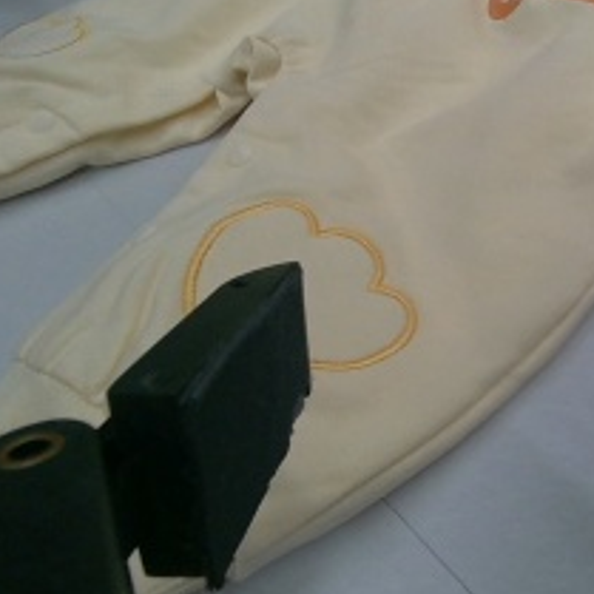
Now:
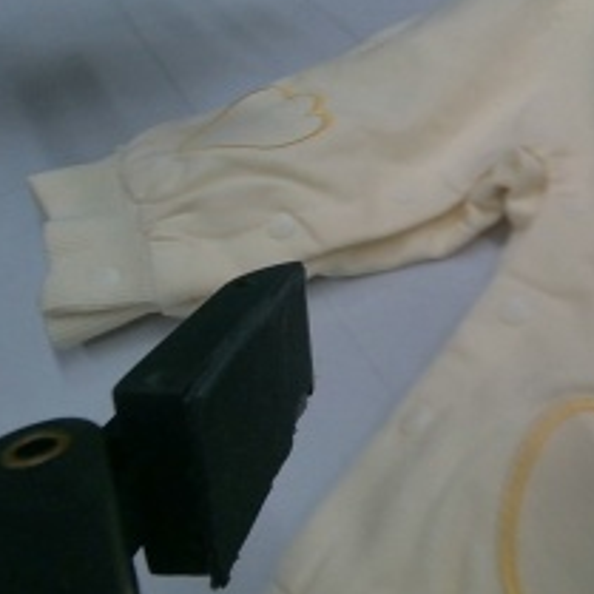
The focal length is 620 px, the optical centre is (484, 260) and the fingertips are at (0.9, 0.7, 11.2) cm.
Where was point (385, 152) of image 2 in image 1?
[143, 57]
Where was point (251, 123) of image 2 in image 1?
[14, 44]
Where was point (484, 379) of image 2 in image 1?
[204, 201]
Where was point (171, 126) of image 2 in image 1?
out of view
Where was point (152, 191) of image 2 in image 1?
out of view
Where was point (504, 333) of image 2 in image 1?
[229, 172]
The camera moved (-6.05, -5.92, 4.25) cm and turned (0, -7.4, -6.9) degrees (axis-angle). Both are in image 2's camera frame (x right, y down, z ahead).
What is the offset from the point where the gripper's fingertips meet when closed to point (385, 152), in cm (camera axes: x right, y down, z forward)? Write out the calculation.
Match in image 1: (143, 57)
Lens distortion: small
Without the rotation = (143, 57) rotated by (0, 7.4, 6.9) degrees = (265, 36)
Disparity in x = 265 - 385 = -120 px
Pixels from centre = 265 - 484 = -219 px
Depth = (focal length * move right - pixels from centre * move ahead) / disparity = (620 * (-6.05) - (-219) * 4.25) / (-120) = (-3751 - (-930.75)) / (-120) = -2820.25 / (-120) = 23.5 cm
Right of the camera = (x - centre x) * depth / focal length = (385 - 484) * 23.5 / 620 = -3.8 cm
Down from the camera = (y - centre y) * depth / focal length = (152 - 260) * 23.5 / 620 = -4.1 cm
Offset = (right, down, depth) - fingertips = (-3.8, -4.1, 23.5) - (0.9, 0.7, 11.2) = (-4.7, -4.8, 12.3) cm
Would the fingertips close on that exact spot? no
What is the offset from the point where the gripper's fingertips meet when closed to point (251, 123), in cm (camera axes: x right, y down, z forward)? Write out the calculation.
Match in image 1: (14, 44)
Lens distortion: small
Without the rotation = (14, 44) rotated by (0, 7.4, 6.9) degrees = (155, 15)
Disparity in y = 15 - 123 = -108 px
Pixels from centre = 15 - 260 = -245 px
Depth = (focal length * move down - pixels from centre * move ahead) / disparity = (620 * (-5.92) - (-245) * 4.25) / (-108) = (-3670.4 - (-1041.25)) / (-108) = -2629.15 / (-108) = 24.3 cm
Right of the camera = (x - centre x) * depth / focal length = (251 - 484) * 24.3 / 620 = -9.1 cm
Down from the camera = (y - centre y) * depth / focal length = (123 - 260) * 24.3 / 620 = -5.4 cm
Offset = (right, down, depth) - fingertips = (-9.1, -5.4, 24.3) - (0.9, 0.7, 11.2) = (-10.0, -6.1, 13.1) cm
Would the fingertips close on that exact spot? no
